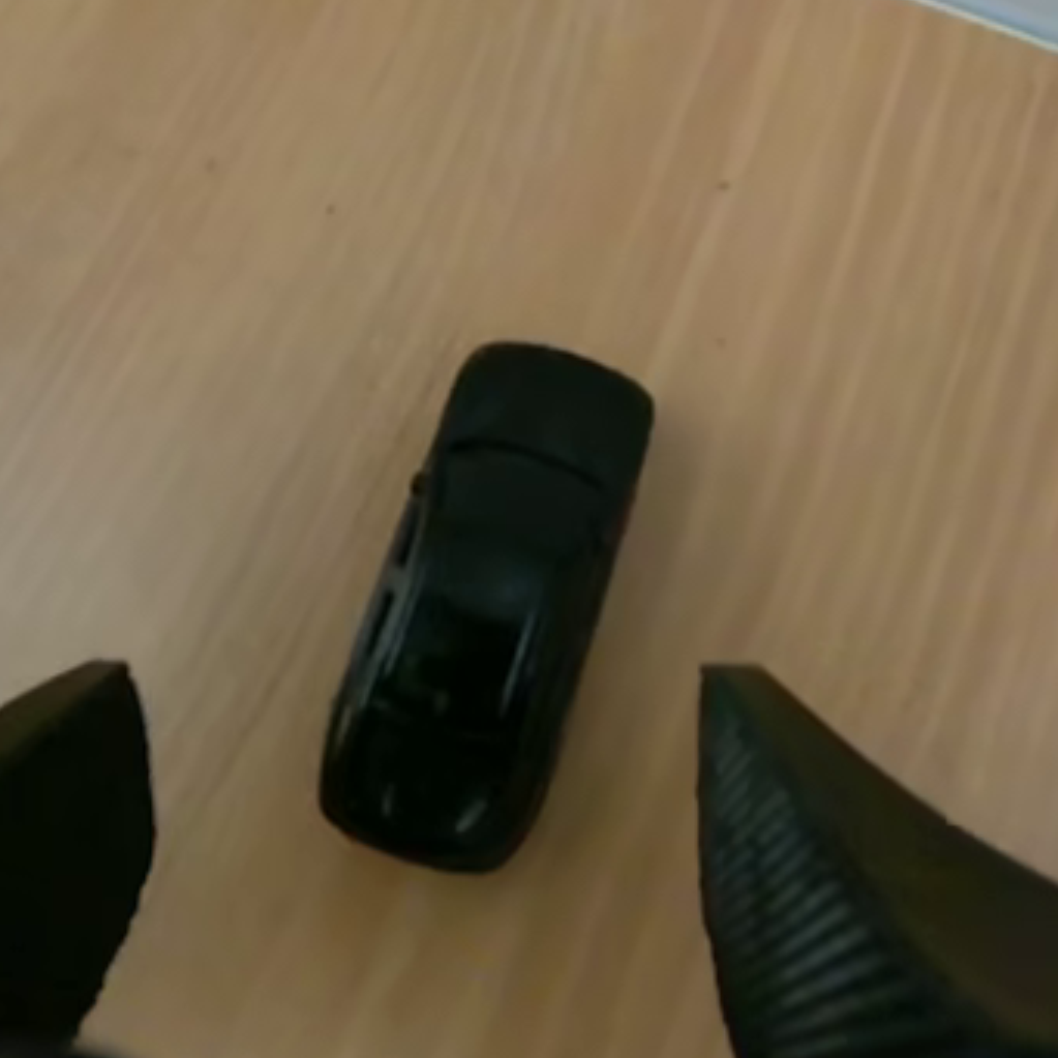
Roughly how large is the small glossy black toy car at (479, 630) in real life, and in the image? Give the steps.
Physical size ≈ 6.6 cm
Edges: (403, 859), (571, 356)
Apparent size = √((571 - 403)² + (859 - 356)²) = 530 px
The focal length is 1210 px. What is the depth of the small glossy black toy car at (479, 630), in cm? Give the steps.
Distance = focal length × physical size / apparent size = 1210 × 6.6 / 530 = 15.1 cm
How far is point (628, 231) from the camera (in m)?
0.182
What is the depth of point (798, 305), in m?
0.178
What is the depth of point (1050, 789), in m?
0.157
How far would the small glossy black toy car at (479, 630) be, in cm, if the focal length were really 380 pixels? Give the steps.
Distance = focal length × physical size / apparent size = 380 × 6.6 / 530 = 4.7 cm
